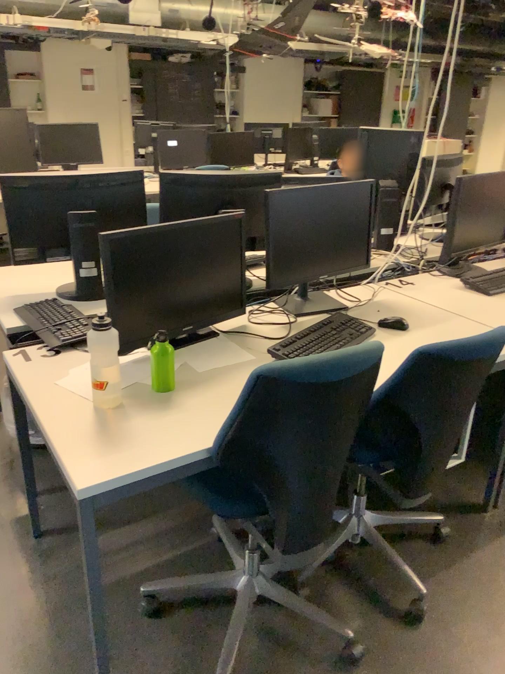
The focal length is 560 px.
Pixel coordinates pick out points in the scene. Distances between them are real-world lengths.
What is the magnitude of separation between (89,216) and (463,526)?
6.22ft

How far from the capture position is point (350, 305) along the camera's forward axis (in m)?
2.28

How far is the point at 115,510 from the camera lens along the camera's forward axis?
2.16m

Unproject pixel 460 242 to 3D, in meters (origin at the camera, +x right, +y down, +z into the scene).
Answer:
(1.10, -0.46, 2.95)

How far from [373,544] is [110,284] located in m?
1.25

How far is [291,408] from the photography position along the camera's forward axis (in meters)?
1.20

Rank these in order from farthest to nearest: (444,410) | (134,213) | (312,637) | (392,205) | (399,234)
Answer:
1. (392,205)
2. (399,234)
3. (134,213)
4. (312,637)
5. (444,410)

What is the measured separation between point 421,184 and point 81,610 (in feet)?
6.80

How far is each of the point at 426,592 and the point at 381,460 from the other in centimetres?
51

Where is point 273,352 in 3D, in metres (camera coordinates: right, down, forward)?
(0.06, 0.07, 1.61)

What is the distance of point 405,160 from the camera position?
2854mm

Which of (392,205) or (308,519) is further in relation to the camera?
(392,205)

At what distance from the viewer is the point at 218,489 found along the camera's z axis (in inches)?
59.1

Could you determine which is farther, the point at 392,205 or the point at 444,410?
the point at 392,205

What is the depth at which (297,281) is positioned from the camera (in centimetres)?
216

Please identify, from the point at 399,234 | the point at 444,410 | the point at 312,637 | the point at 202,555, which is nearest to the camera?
the point at 444,410

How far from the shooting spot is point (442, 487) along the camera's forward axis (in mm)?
2346

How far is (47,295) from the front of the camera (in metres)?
2.38

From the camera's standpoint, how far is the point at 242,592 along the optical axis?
1.71 meters

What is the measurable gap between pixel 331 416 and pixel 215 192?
4.52 ft

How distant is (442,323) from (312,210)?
25.2 inches

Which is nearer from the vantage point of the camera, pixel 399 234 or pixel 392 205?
pixel 399 234

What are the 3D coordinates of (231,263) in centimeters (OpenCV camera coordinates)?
(-7, -24, 199)
